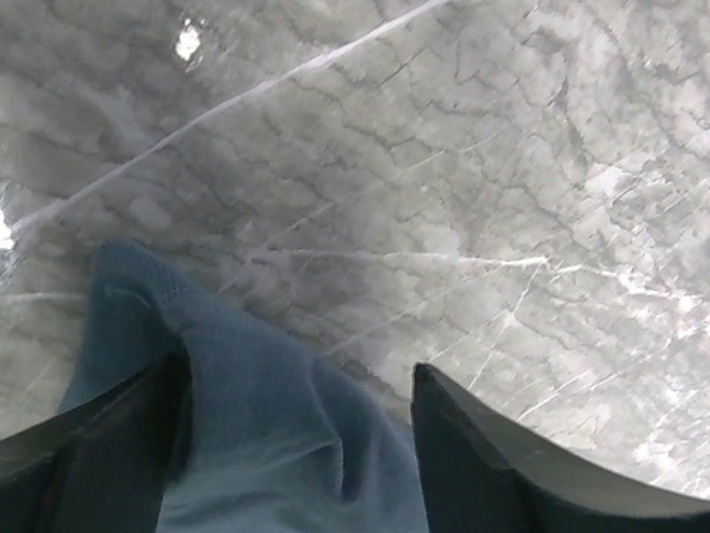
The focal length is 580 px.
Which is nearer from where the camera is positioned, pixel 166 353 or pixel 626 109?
pixel 166 353

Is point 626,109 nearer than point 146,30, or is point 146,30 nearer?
point 146,30

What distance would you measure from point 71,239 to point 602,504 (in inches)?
4.69

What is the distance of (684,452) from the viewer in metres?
0.26

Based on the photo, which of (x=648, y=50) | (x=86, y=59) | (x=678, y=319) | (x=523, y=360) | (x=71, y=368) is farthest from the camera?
(x=678, y=319)

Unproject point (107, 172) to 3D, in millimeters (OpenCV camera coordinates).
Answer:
(-56, -21, 128)

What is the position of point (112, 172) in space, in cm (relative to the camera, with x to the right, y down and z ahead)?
(-5.4, -2.1, 12.8)

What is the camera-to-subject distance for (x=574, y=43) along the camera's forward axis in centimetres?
15.8

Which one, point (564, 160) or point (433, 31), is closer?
point (433, 31)

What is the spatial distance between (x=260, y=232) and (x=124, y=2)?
0.191ft

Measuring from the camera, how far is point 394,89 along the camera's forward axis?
14.5cm

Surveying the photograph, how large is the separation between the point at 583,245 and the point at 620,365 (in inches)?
2.35

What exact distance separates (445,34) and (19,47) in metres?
0.09

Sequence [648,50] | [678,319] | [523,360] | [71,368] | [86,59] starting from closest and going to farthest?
[86,59]
[71,368]
[648,50]
[523,360]
[678,319]

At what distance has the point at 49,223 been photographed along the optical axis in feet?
0.42

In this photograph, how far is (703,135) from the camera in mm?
187

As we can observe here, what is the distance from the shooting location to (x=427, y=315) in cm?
17.6

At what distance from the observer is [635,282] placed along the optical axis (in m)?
0.20

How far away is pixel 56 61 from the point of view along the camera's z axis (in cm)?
11.6

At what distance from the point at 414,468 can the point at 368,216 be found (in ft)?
0.24

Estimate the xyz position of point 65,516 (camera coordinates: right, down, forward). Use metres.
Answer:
(-0.042, 0.036, 0.079)

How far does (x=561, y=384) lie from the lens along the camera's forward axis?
212 millimetres

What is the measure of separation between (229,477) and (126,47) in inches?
4.02
